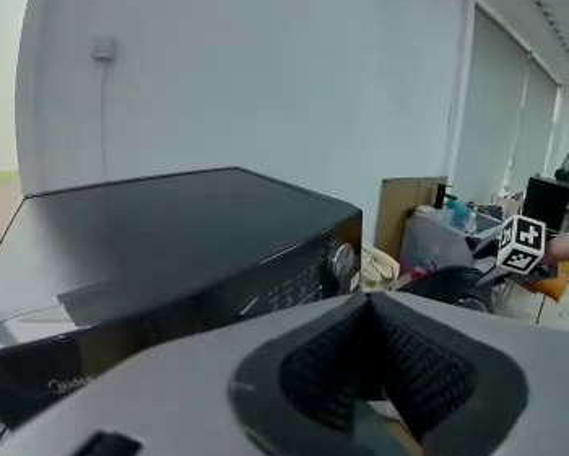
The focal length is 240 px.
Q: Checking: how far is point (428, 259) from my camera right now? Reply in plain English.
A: The camera is 1341 millimeters from point (428, 259).
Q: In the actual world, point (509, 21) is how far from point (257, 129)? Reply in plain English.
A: Estimated: 2755 millimeters.
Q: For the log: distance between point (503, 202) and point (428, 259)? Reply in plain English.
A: Just about 2146 millimeters.
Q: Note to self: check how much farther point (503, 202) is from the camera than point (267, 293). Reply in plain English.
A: Point (503, 202) is farther by 1972 millimeters.
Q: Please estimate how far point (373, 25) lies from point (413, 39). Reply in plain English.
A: 314 millimeters or so.
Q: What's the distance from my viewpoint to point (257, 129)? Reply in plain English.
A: Maybe 1033 millimeters.
